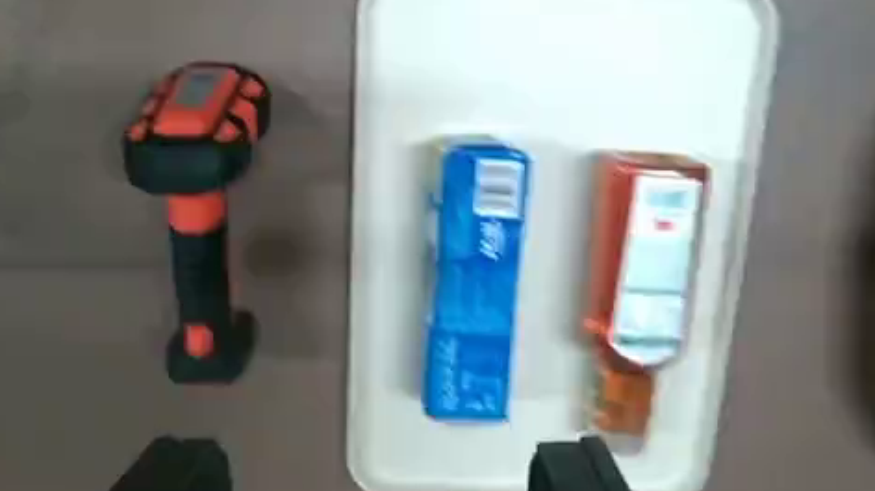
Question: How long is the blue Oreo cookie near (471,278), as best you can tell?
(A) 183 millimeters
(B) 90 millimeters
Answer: (A)

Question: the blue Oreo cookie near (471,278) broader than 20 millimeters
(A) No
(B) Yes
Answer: (B)

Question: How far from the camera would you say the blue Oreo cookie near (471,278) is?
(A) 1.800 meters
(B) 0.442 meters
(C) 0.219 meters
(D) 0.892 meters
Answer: (B)

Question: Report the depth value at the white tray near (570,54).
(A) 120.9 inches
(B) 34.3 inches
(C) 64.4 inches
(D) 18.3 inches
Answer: (D)

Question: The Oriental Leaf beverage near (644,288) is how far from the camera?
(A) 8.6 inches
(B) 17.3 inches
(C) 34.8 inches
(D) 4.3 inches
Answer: (B)

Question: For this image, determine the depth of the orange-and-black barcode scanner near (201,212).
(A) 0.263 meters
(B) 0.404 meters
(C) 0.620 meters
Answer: (B)

